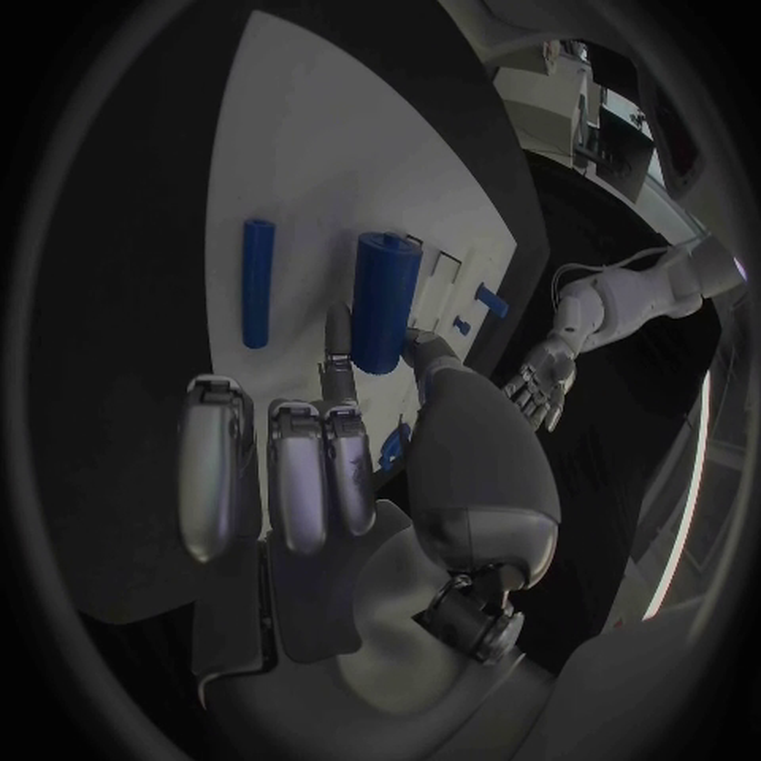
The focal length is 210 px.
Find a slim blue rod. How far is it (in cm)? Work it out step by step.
Pixel: (257, 282)
Edges: (253, 348), (259, 219)
Size in pixels = sqrt((259 - 253)**2 + (348 - 219)**2) = 129 px
Real size ~ 5.2 cm
Depth = focal length * real size / size in pixels = 210 * 5.2 / 129 = 8.5 cm
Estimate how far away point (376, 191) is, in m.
0.113
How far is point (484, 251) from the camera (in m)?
0.225
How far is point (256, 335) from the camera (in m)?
0.099
